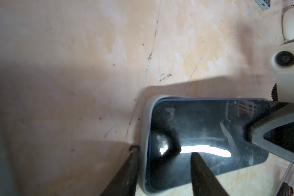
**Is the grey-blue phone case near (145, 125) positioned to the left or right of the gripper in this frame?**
left

